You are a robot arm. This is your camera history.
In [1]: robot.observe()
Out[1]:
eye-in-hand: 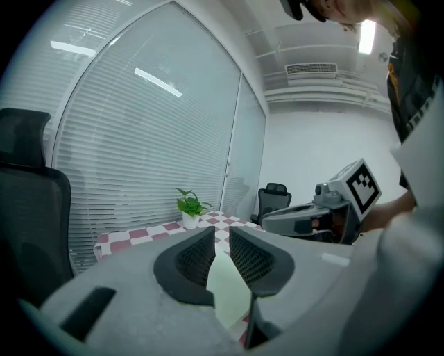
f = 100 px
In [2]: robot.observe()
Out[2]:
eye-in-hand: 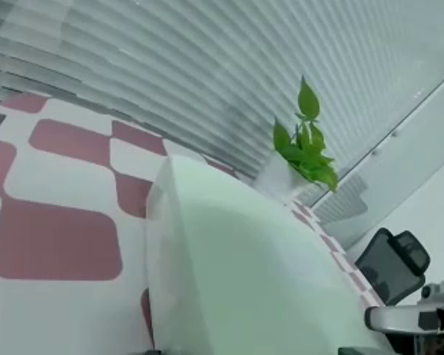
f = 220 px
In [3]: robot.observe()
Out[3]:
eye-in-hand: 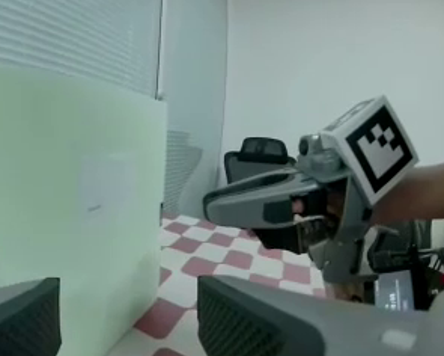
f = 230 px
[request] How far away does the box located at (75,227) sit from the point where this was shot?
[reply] Roughly 16.1 cm.
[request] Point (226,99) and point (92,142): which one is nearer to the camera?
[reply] That would be point (92,142).
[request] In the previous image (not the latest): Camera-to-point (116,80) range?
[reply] Around 34.2 cm.
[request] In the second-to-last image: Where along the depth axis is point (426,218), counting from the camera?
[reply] It's roughly 124.7 cm from the lens.
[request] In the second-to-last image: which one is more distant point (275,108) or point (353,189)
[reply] It would be point (353,189).
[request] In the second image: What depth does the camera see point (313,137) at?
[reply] 41.7 cm or so.
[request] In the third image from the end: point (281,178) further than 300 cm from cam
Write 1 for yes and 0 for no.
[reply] 0
